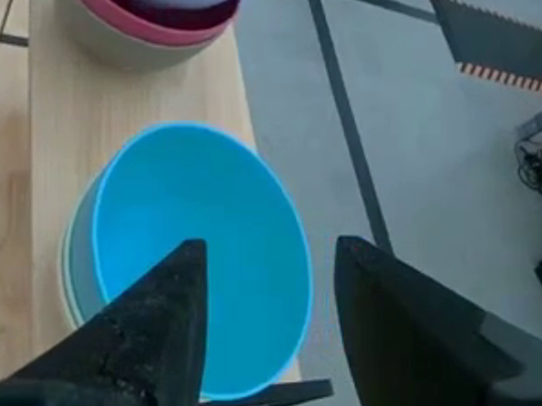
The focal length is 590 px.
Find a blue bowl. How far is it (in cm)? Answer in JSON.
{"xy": [186, 186], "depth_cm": 36.8}
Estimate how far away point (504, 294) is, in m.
2.120
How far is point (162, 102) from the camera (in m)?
0.500
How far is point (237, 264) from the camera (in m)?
0.367
